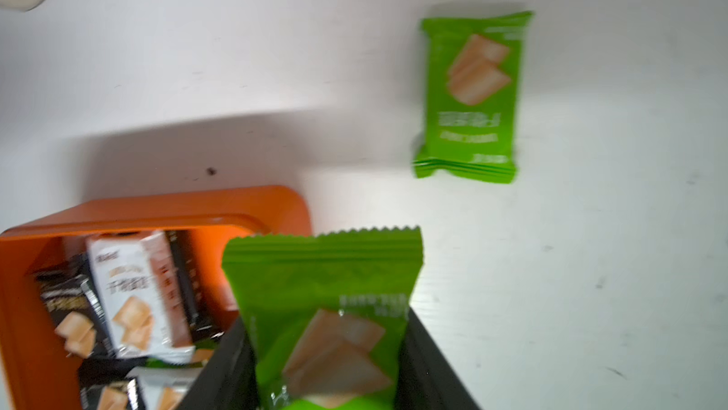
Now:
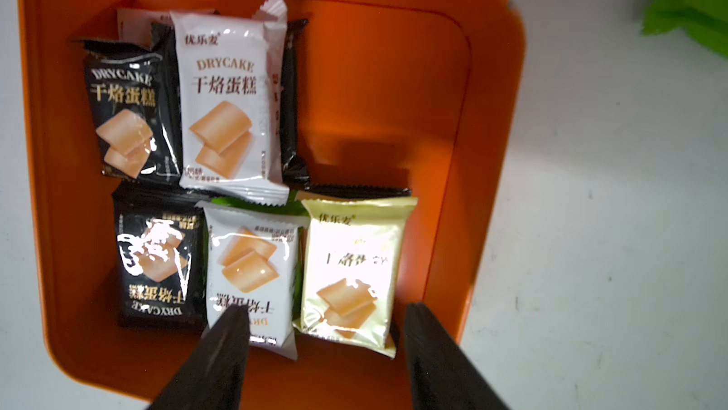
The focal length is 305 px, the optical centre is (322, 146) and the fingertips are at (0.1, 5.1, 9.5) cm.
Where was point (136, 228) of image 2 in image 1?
[94, 397]
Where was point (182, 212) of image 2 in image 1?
[124, 378]
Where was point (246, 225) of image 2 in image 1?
[166, 382]
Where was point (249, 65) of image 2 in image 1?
[140, 269]
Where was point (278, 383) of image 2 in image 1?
out of view
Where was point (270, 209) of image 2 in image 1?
[182, 366]
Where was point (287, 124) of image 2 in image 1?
[187, 295]
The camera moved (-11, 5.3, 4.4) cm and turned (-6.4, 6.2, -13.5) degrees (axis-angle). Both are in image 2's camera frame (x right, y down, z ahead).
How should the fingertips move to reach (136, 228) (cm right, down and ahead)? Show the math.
Same point in image 1: (94, 397)
Lens distortion: small
With the camera's turn undone = (94, 397) rotated by (6.4, -6.2, 13.5) degrees = (6, 303)
Shift in x = 6 - 136 = -130 px
Pixels from centre = 6 - 322 = -316 px
Depth = (focal length * move right - pixels from centre * move ahead) / shift = (305 * (-11) - (-316) * 4.4) / (-130) = (-3355 - (-1390.4)) / (-130) = -1964.6 / (-130) = 15.1 cm
Right of the camera ~ -9.2 cm
Down from the camera ~ 3.8 cm
From the fingertips = (right, down, depth) - fingertips = (-9.2, 3.8, 15.1) - (0.1, 5.1, 9.5) = (-9.3, -1.3, 5.6) cm
Between the fingers? no
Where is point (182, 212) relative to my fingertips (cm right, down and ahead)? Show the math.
Same point in image 1: (124, 378)
Lens distortion: small
With the camera's turn undone = (124, 378) rotated by (6.4, -6.2, 13.5) degrees = (42, 290)
Shift in x = 42 - 182 = -140 px
Pixels from centre = 42 - 322 = -280 px
Depth = (focal length * move right - pixels from centre * move ahead) / shift = (305 * (-11) - (-280) * 4.4) / (-140) = (-3355 - (-1232)) / (-140) = -2123 / (-140) = 15.2 cm
Right of the camera ~ -7.0 cm
Down from the camera ~ 3.1 cm
From the fingertips = (right, down, depth) - fingertips = (-7.0, 3.1, 15.2) - (0.1, 5.1, 9.5) = (-7.1, -2.0, 5.7) cm
Between the fingers? no
